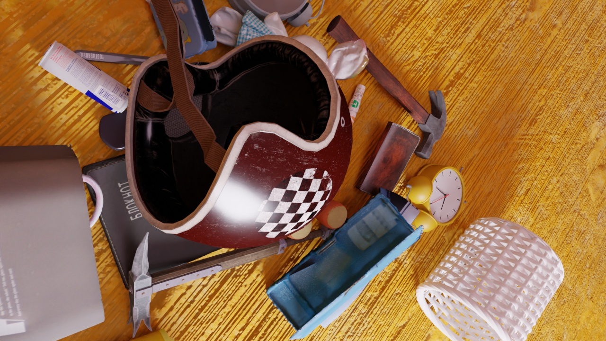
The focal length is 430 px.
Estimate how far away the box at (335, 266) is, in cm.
60.7
